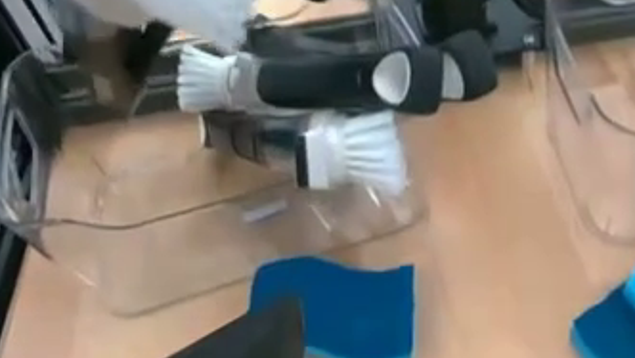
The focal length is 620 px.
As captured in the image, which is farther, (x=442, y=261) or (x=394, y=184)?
(x=442, y=261)

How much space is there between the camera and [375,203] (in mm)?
444

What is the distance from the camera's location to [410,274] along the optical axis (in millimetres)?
386

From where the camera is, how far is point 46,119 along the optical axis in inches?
21.51

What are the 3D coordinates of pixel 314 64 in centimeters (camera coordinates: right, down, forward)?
(0.0, -6.2, 34.8)

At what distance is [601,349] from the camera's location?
320mm

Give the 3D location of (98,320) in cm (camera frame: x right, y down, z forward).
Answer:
(-13.9, 9.2, 42.4)

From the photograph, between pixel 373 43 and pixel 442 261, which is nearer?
pixel 442 261

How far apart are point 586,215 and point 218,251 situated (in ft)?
0.840

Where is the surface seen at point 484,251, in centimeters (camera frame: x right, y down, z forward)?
(11.2, 4.8, 40.0)

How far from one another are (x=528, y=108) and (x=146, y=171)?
309 mm

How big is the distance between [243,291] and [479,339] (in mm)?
157

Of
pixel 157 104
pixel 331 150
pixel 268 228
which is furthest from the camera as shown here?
pixel 157 104

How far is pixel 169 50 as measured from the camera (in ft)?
1.906

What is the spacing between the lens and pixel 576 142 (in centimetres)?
38.7

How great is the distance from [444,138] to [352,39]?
144mm

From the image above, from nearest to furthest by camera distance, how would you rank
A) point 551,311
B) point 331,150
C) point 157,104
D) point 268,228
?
point 331,150 < point 551,311 < point 268,228 < point 157,104

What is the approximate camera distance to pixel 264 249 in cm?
43.7

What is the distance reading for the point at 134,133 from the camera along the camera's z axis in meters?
0.553

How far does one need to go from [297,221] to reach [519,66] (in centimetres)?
24.3

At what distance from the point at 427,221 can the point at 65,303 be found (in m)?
0.248

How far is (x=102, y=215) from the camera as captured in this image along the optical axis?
49.2 cm

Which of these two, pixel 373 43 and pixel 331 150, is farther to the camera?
pixel 373 43
